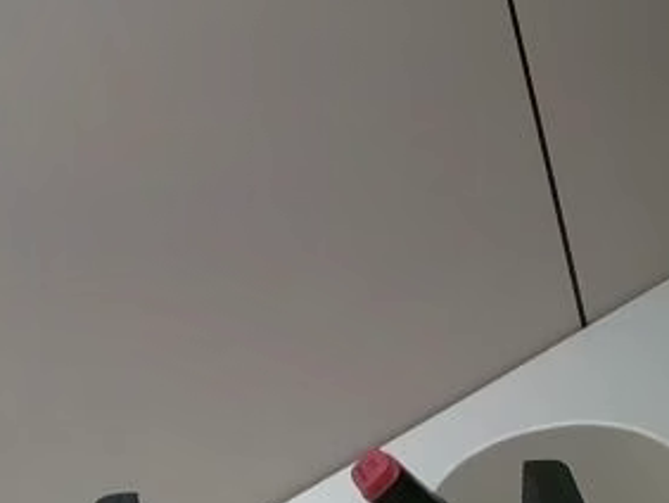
Camera distance of point x=539, y=316, in cm?
60.2 cm
Find the depth of point x=577, y=8. I need it in cm.
56.8 cm
farther from camera: point x=563, y=295 than point x=107, y=24?
yes
Which is farther away in this picture, point x=506, y=93 or point x=245, y=10?
point x=506, y=93
How far off is point x=515, y=131 from whoever took this picture, in cm?
56.4 cm
How much is the distance from point x=506, y=93 to point x=539, y=316, in cm?
14.6 cm
